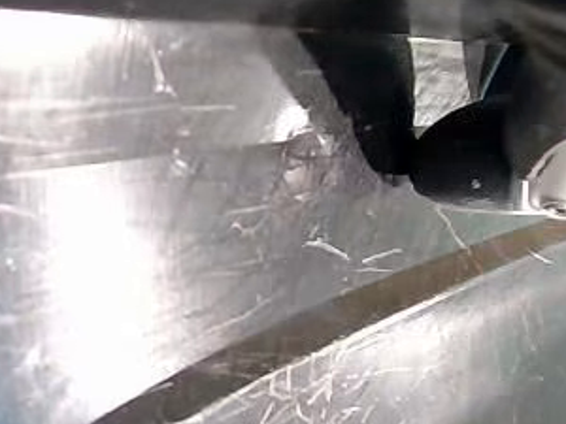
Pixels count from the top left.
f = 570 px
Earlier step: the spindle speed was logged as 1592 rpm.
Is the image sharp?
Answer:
No, it's rather blurry
Any idea how far the spot at [174, 328] is from pixel [248, 102]?
Answer:
0.035 meters
Find the depth of pixel [248, 102].
Answer:
0.085 meters
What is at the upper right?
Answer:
A black, rounded part
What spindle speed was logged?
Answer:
The logged spindle speed was 1592 rpm.
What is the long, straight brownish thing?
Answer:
A dark strip or groove
Quick sanity check: the spot at [174, 328] more than 0.1 meters out from the camera? Reply YES or NO.
Answer:
NO
